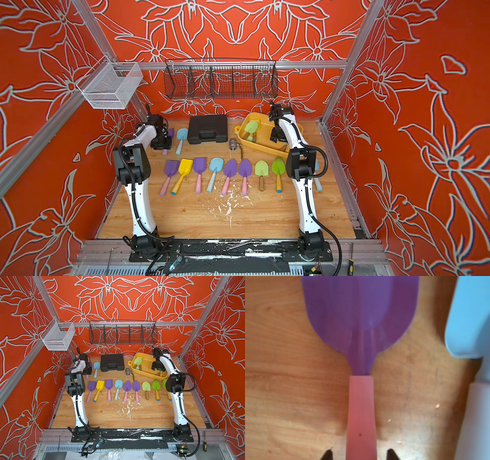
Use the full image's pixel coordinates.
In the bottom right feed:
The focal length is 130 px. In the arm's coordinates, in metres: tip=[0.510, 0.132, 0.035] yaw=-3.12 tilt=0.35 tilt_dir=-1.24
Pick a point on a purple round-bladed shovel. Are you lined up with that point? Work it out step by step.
Purple round-bladed shovel: pixel (360, 324)
Going straight down, the gripper lands at: (358, 455)
Gap right in the image: about 0.001 m
Gap up in the image: about 0.090 m
Image right, in the arm's axes = (cos(yaw), sin(yaw)) = (cos(-3.12), sin(-3.12)) = (-1.000, -0.022)
Image up, in the arm's axes = (-sin(yaw), cos(yaw)) = (0.022, -1.000)
Move = gap right * image right + gap up * image up = 0.001 * (-1.000, -0.022) + 0.090 * (0.022, -1.000) = (0.001, -0.090) m
Target = tip + move = (0.510, 0.132) + (0.001, -0.090) = (0.511, 0.042) m
Length of the move = sqrt(0.001^2 + (-0.090)^2) = 0.090 m
Lined up (within 0.02 m)? 0.090 >= 0.02, so no
